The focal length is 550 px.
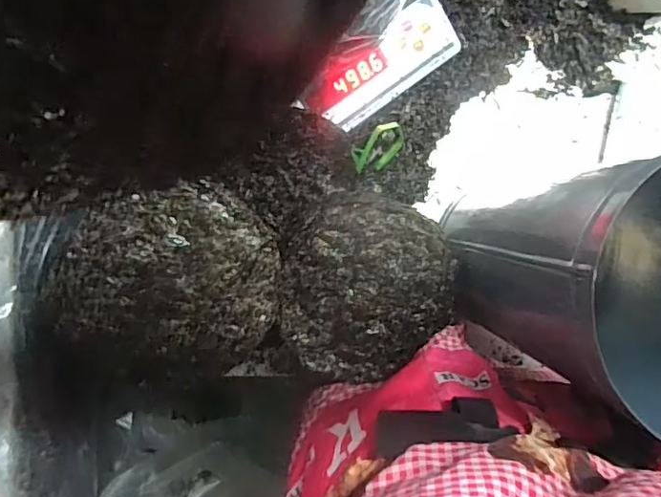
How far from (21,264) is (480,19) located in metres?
0.659

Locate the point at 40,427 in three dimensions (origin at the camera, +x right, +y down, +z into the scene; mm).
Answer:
(-299, 182, 622)

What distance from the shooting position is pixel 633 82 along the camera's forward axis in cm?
79.1

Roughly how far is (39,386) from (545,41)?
0.800m

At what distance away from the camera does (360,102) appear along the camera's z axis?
0.725 meters

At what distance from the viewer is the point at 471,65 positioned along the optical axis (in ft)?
2.517

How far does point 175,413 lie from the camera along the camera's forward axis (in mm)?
1213

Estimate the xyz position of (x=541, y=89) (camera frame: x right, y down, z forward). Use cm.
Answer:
(32.7, -24.7, 79.9)

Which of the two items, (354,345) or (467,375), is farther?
(354,345)

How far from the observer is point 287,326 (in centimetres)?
65.3

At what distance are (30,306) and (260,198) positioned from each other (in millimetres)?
290

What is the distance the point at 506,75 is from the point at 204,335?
1.853 ft

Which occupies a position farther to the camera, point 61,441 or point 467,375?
point 61,441

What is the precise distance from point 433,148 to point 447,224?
0.376 ft

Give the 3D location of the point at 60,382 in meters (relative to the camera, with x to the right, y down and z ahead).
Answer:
(-0.291, 0.142, 0.642)

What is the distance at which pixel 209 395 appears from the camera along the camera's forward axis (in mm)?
1250

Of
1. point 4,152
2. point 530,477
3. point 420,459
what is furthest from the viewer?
point 420,459

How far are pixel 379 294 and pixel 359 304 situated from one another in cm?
2.6

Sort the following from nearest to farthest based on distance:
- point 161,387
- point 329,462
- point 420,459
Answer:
1. point 420,459
2. point 329,462
3. point 161,387

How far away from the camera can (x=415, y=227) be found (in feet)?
2.015

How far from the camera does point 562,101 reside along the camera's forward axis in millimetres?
802

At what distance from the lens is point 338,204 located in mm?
655

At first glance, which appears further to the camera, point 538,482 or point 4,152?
point 538,482
